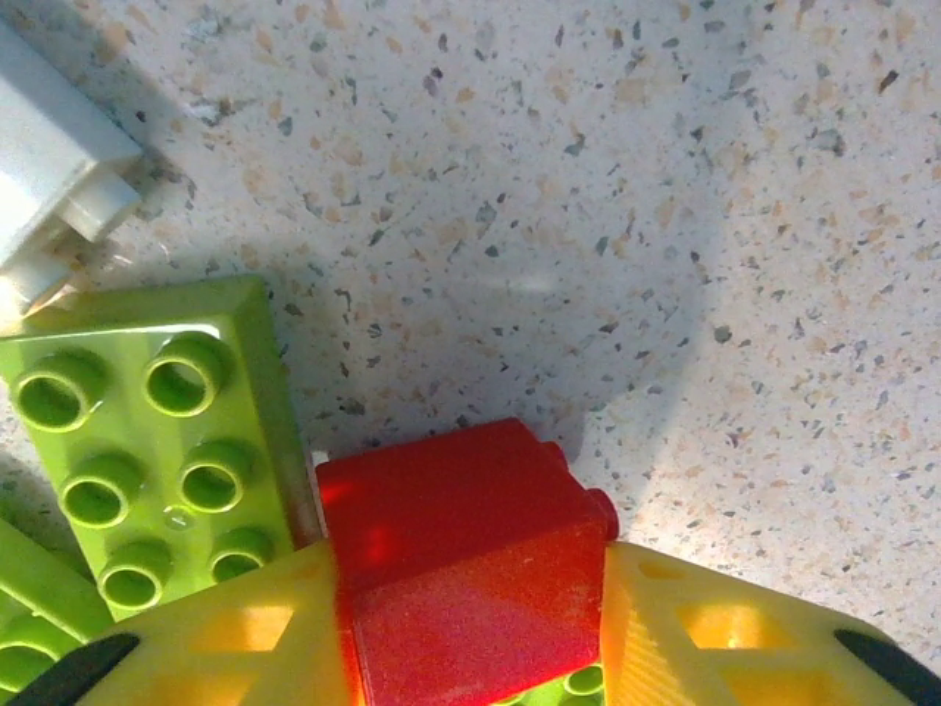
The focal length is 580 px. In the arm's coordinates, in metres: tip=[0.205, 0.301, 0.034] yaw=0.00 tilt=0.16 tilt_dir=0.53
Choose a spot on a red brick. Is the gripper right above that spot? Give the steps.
Red brick: at (465, 568)
Where the gripper would land: (481, 572)
Gap right in the image: about -0.003 m
Gap up in the image: about 0.011 m
Image right, in the arm's axes = (cos(yaw), sin(yaw)) = (cos(0.00), sin(0.00)) = (1.000, 0.000)
Image up, in the arm's axes = (-sin(yaw), cos(yaw)) = (0.000, 1.000)
Move = gap right * image right + gap up * image up = -0.003 * (1.000, 0.000) + 0.011 * (0.000, 1.000) = (-0.003, 0.011) m
New position = tip + move = (0.205, 0.301) + (-0.003, 0.011) = (0.202, 0.312) m
Length of the move = sqrt((-0.003)^2 + 0.011^2) = 0.011 m
Lined up (within 0.02 m)? 0.011 < 0.02, so yes
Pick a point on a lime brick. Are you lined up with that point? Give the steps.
Lime brick: at (146, 441)
Where the gripper would land: (481, 572)
Gap right in the image: about -0.047 m
Gap up in the image: about 0.026 m
Image right, in the arm's axes = (cos(yaw), sin(yaw)) = (cos(0.00), sin(0.00)) = (1.000, 0.000)
Image up, in the arm's axes = (-sin(yaw), cos(yaw)) = (0.000, 1.000)
Move = gap right * image right + gap up * image up = -0.047 * (1.000, 0.000) + 0.026 * (0.000, 1.000) = (-0.047, 0.026) m
New position = tip + move = (0.205, 0.301) + (-0.047, 0.026) = (0.158, 0.327) m
Length of the move = sqrt((-0.047)^2 + 0.026^2) = 0.054 m
Lined up (within 0.02 m)? 0.054 >= 0.02, so no
